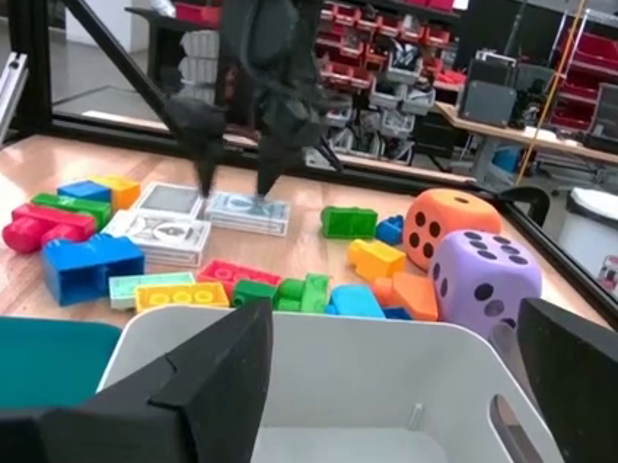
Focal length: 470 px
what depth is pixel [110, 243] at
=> 0.4 metres
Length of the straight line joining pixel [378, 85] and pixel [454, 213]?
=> 1.9 metres
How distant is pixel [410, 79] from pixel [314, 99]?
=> 1.9 metres
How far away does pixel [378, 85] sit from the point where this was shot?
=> 2.2 metres
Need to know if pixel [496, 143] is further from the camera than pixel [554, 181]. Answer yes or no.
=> No
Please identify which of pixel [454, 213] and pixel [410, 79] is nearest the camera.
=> Pixel [454, 213]
